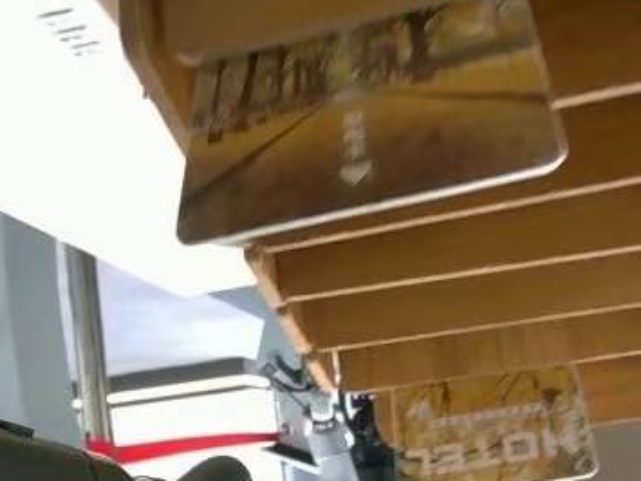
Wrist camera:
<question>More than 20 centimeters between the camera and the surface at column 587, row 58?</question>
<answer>No</answer>
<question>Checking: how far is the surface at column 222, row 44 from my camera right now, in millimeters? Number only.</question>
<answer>119</answer>
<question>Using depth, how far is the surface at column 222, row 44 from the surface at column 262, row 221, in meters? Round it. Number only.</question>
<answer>0.04</answer>
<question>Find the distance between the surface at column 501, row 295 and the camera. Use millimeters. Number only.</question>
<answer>182</answer>
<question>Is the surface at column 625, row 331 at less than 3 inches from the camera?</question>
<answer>No</answer>
